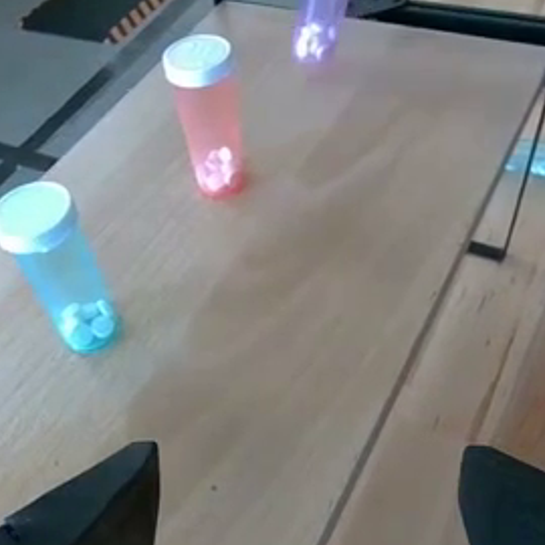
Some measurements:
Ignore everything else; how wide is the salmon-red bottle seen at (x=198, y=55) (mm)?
I'd estimate 24mm.
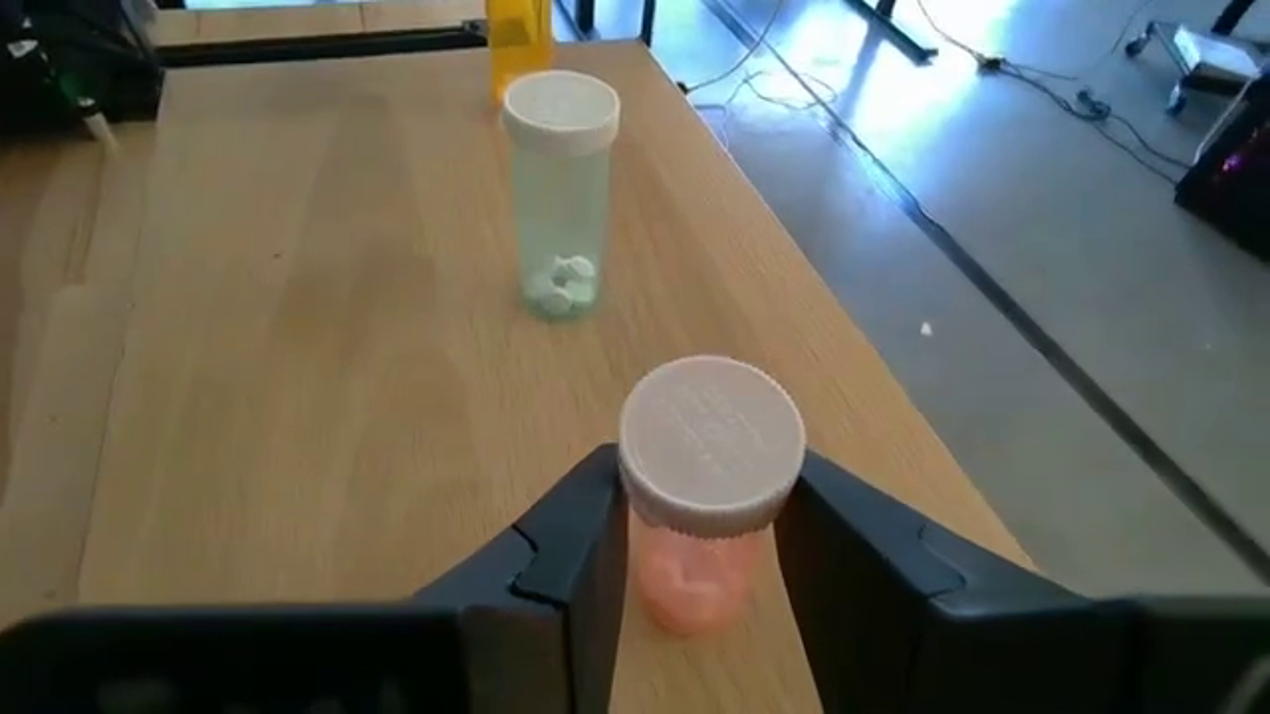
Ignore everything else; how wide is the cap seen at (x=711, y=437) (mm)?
I'd estimate 24mm.
